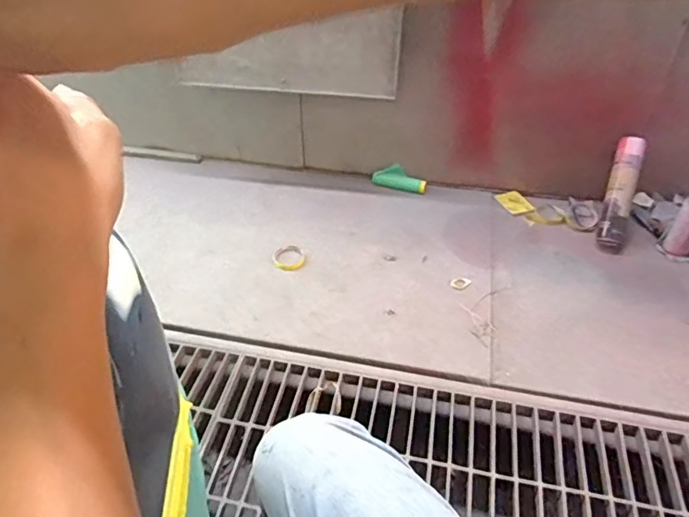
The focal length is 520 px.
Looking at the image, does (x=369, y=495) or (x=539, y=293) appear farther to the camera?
(x=539, y=293)

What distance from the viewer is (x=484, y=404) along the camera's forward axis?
41.97 inches

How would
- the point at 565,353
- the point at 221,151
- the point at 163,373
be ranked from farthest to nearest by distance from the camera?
the point at 221,151 > the point at 565,353 > the point at 163,373

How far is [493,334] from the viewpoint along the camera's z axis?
3.840 ft

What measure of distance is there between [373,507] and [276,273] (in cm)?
80.9

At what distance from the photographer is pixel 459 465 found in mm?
970

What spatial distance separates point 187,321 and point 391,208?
2.110ft

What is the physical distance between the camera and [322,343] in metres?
1.15

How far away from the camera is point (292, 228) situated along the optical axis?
4.726 ft

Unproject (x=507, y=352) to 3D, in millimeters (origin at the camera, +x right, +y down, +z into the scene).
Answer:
(347, 200, 1133)

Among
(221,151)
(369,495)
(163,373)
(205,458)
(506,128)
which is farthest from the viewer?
(221,151)

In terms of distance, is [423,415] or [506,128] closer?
[423,415]

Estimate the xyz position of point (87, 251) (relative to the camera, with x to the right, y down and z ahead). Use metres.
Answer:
(-0.109, -0.003, 0.218)

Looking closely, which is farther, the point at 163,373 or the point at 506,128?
the point at 506,128

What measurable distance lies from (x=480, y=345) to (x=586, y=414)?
0.24m

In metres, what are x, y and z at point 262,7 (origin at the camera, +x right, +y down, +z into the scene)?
(-0.027, -0.081, 0.168)

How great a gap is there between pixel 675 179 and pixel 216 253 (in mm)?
1210

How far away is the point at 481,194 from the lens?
1.53m

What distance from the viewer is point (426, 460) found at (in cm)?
97.8

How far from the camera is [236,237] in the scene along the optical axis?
1424 mm

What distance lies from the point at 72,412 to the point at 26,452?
0.056 ft

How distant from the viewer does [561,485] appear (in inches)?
37.17

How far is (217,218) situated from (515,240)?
0.82m
